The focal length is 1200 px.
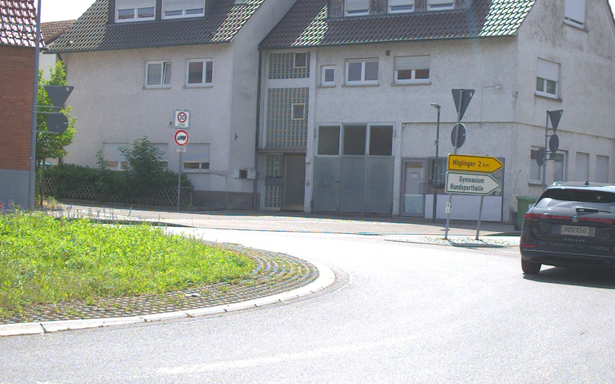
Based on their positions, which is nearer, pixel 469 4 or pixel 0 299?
pixel 0 299

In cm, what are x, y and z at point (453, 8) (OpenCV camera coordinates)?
(515, -645, 4262)

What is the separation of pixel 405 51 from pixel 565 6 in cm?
574

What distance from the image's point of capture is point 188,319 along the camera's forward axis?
10869 millimetres

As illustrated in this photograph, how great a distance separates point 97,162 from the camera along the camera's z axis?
48.8 metres

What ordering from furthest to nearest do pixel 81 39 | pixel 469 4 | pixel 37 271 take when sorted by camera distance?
pixel 81 39, pixel 469 4, pixel 37 271

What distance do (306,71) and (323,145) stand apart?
9.76ft

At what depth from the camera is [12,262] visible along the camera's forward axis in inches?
495

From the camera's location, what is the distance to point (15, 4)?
3484 cm

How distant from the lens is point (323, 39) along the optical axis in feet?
146

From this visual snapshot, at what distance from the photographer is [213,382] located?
27.0 ft

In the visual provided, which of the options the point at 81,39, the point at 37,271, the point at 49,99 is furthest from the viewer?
the point at 81,39

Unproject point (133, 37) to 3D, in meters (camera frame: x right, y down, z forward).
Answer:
(-6.96, -6.15, 48.01)

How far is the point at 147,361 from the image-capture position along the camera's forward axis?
8.96 m

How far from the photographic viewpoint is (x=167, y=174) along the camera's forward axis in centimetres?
4406

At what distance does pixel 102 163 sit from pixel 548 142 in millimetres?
18077

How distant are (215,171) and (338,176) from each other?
4.67 meters

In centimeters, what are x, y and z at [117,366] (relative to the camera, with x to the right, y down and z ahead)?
(-137, 125, 866)

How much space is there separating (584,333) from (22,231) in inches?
289

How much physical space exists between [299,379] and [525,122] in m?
32.3

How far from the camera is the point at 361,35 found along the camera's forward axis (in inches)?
1718

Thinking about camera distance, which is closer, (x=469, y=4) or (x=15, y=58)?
(x=15, y=58)
